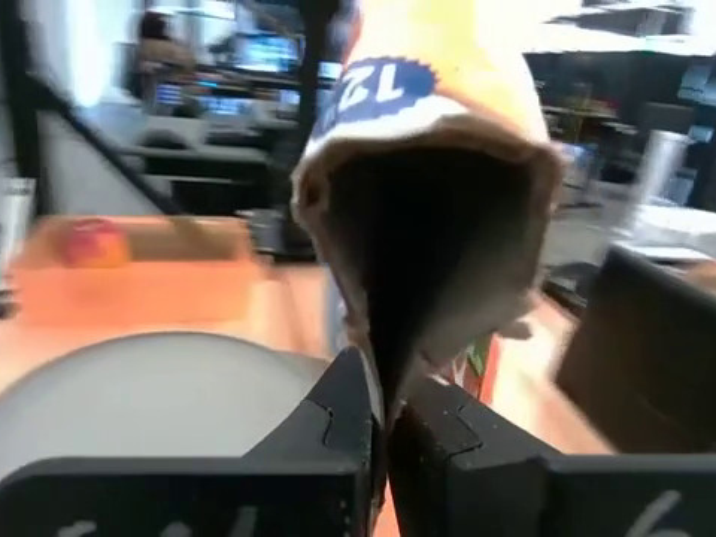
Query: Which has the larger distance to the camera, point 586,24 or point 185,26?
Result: Point 586,24.
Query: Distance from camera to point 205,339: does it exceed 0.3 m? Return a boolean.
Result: True
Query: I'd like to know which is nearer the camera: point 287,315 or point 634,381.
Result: Point 634,381.
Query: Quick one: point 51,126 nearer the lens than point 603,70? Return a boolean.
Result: True
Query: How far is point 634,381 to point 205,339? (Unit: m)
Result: 0.395 m.
